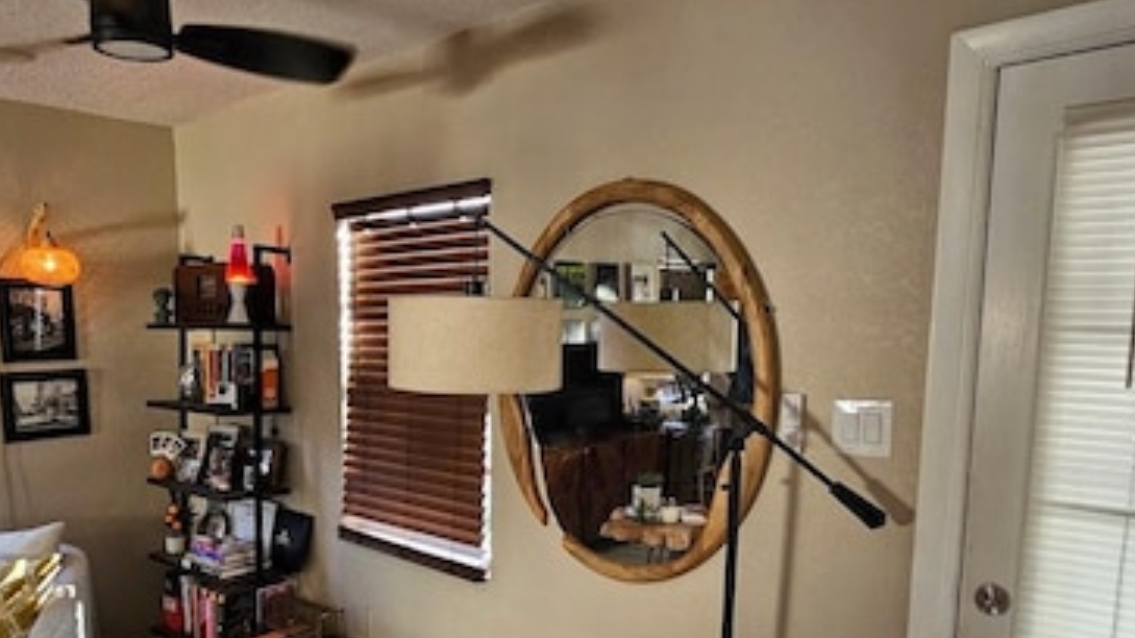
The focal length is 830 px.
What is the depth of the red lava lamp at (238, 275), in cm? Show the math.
Edges: (236, 226), (244, 323)
Real size ≈ 36.3 cm
Apparent size = √((244 − 236)² + (323 − 226)²) = 97 px
Distance from the camera = focal length × real size / apparent size = 830 × 36.3 / 97 = 310.6 cm
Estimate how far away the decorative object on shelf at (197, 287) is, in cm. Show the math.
Edges: (201, 258), (201, 326)
Real size ≈ 26.2 cm
Apparent size = 326 − 258 = 68 px
Distance from the camera = focal length × real size / apparent size = 830 × 26.2 / 68 = 319.8 cm
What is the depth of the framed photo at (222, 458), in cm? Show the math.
Edges: (224, 425), (220, 492)
Real size ≈ 27.2 cm
Apparent size = √((224 − 220)² + (492 − 425)²) = 67 px
Distance from the camera = focal length × real size / apparent size = 830 × 27.2 / 67 = 337.0 cm
